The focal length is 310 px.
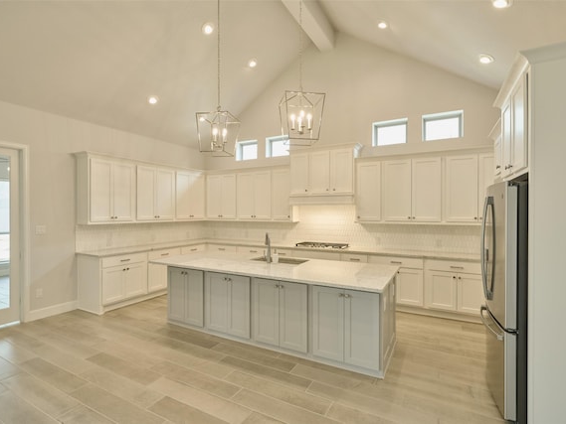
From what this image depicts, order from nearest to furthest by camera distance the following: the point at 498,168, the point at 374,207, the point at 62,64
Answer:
1. the point at 498,168
2. the point at 62,64
3. the point at 374,207

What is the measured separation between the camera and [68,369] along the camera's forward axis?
2.90 metres

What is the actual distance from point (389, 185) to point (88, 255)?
489 centimetres

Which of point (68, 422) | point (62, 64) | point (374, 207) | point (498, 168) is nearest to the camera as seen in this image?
point (68, 422)

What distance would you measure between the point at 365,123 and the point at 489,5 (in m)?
2.81

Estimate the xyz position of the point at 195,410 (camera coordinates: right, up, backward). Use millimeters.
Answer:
(-676, -1532, -2339)

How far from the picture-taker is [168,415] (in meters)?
2.27

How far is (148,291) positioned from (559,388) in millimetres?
5200

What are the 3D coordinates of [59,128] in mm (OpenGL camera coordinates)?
(-3430, 1280, -4586)

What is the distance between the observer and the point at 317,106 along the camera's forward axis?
6.04 meters

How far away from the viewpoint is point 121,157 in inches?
206

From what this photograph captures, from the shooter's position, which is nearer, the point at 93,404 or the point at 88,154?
the point at 93,404

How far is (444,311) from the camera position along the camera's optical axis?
4458 mm

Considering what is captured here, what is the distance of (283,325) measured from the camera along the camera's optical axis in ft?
10.7

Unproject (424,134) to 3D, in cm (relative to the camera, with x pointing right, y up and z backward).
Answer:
(234, 129, -516)

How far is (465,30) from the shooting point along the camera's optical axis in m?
3.42

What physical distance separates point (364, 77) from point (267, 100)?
2.08m

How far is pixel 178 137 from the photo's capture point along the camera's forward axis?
21.2 feet

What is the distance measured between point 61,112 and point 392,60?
5.41 m

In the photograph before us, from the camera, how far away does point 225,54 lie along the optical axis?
17.2 ft

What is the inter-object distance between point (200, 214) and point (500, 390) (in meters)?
5.88

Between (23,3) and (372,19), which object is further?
(372,19)

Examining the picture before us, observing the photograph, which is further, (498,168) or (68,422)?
(498,168)
